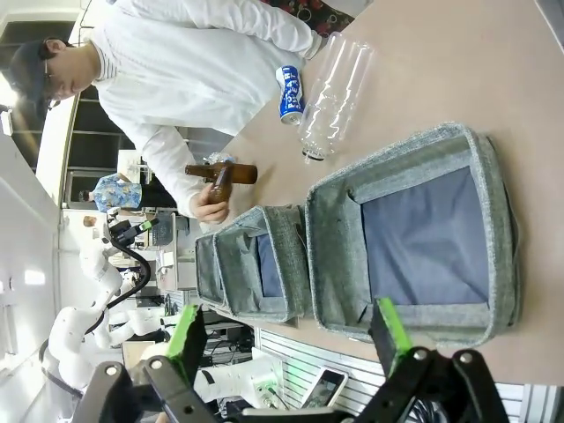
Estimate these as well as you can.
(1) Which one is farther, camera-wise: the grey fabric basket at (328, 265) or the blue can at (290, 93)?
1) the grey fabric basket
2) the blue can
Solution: 2)
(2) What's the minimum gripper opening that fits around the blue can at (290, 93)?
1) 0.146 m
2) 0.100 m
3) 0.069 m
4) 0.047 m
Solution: 4)
